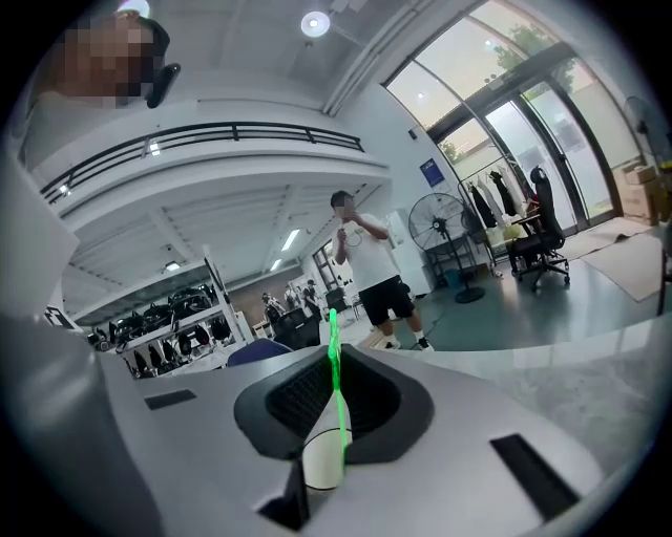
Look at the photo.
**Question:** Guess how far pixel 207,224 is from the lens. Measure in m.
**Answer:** About 2.194 metres from the camera.

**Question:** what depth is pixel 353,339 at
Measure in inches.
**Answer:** That's 109.0 inches.

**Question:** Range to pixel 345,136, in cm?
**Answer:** That's 286.0 centimetres.

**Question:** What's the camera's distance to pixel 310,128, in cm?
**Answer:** The camera is 238.7 centimetres from pixel 310,128.

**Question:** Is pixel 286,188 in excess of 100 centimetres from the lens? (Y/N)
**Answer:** Y

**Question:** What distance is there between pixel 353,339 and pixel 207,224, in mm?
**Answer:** approx 3259 millimetres

